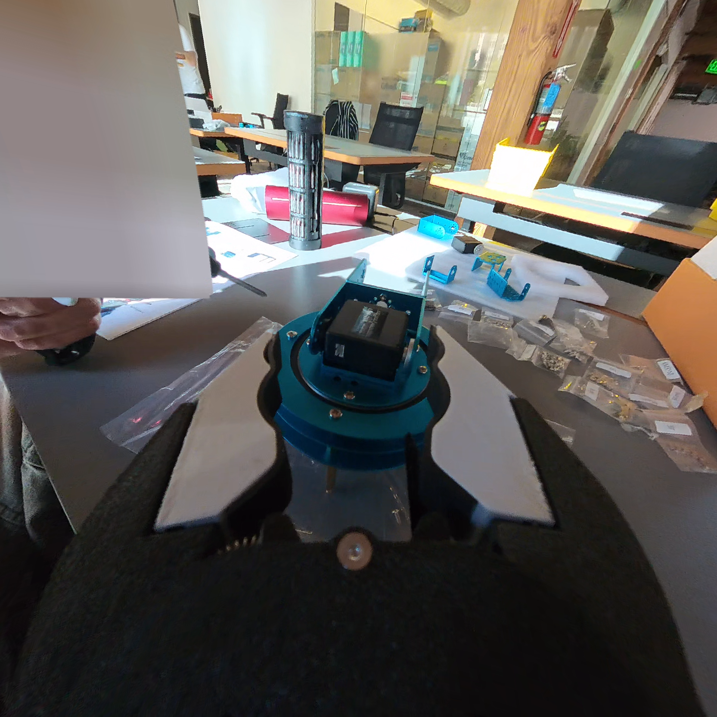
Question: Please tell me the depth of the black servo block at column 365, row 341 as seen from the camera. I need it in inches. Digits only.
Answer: 6.0

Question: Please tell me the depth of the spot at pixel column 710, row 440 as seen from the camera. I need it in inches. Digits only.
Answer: 10.3

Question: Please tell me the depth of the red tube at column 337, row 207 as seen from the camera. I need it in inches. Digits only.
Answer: 23.3

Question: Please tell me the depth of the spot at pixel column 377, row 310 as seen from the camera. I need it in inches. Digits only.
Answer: 6.8

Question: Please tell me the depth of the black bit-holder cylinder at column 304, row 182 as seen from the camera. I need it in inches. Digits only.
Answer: 17.5

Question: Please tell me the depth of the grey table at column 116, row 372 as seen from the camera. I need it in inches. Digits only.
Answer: 10.0

